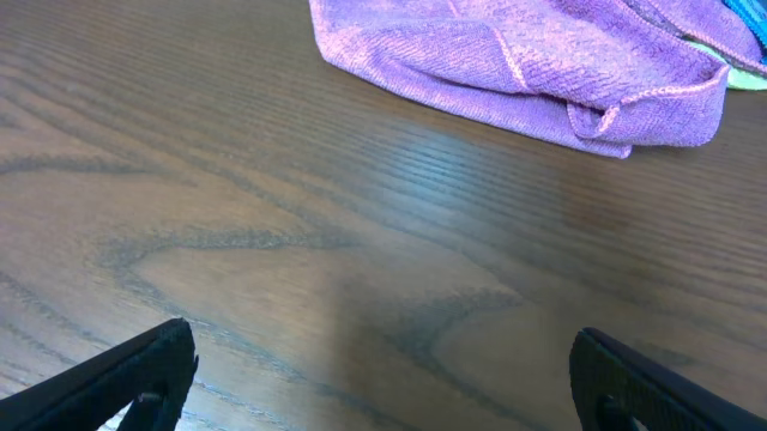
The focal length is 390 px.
Input: Closer to the jaws, the green cloth seen at <744, 79> or is it the purple cloth seen at <573, 72>?
Output: purple cloth
